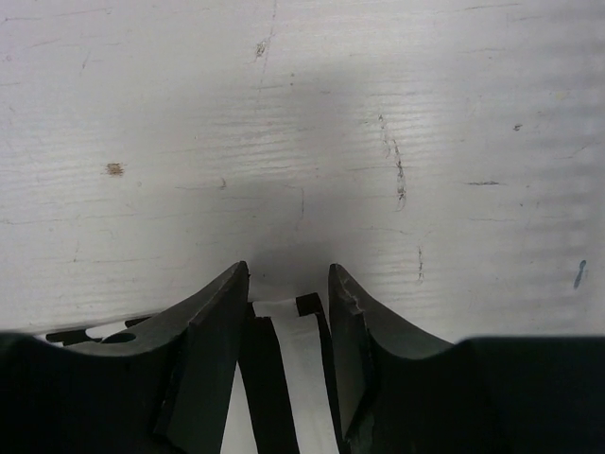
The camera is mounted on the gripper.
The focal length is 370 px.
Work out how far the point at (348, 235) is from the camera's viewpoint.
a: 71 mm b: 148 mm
b
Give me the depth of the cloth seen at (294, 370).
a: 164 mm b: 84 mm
a
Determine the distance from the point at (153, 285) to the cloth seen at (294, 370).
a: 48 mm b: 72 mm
b
